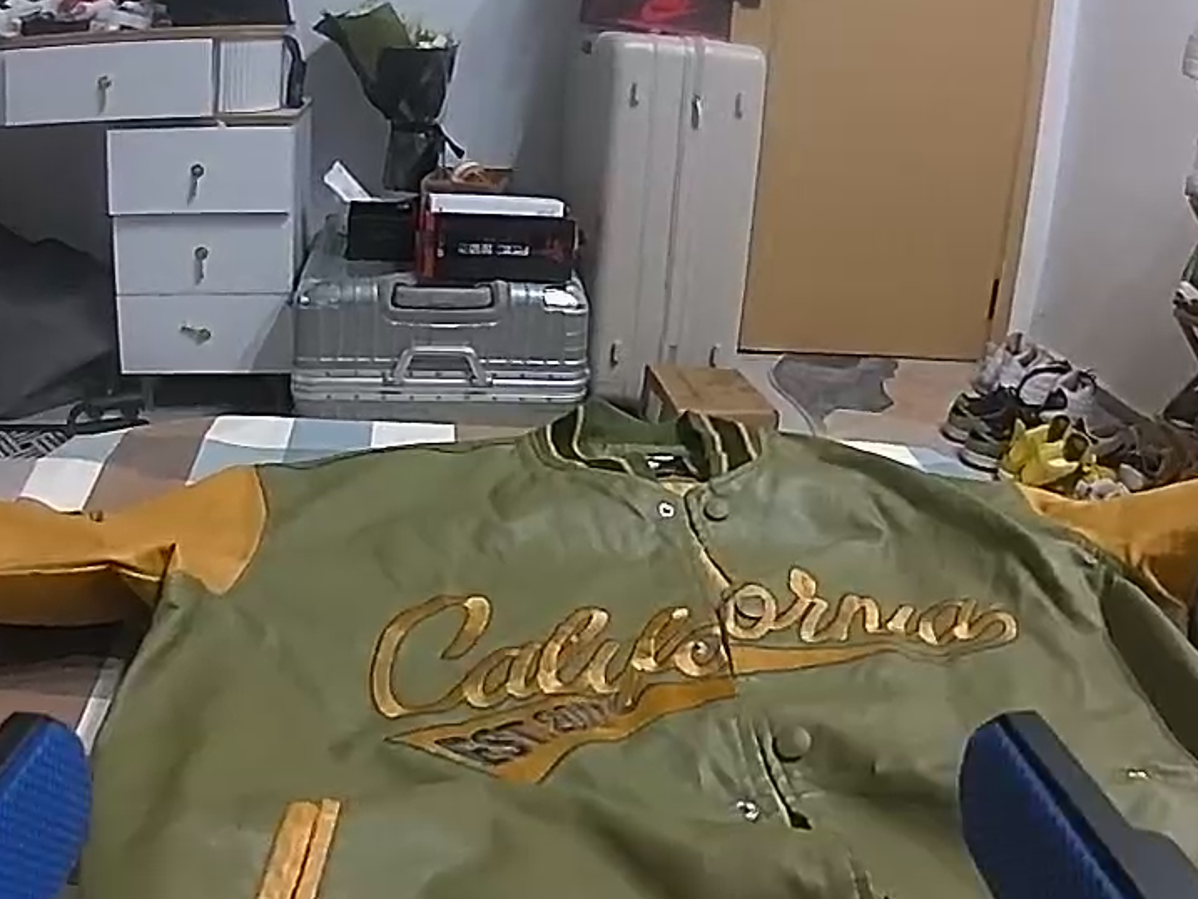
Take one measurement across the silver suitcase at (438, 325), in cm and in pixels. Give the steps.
Actual span ≈ 44.2 cm
Edges: (294, 322), (588, 330)
Span in the image = √((588 − 294)² + (330 − 322)²) = 294 px
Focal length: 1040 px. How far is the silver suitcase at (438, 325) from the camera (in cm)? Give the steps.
Depth = focal length × actual span ÷ span in the image = 1040 × 44.2 ÷ 294 = 156.4 cm
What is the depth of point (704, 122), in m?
1.640
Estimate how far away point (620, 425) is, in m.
0.795
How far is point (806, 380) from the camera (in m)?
2.180
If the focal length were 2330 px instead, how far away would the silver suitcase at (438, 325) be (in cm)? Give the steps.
Depth = focal length × actual span ÷ span in the image = 2330 × 44.2 ÷ 294 = 350.3 cm
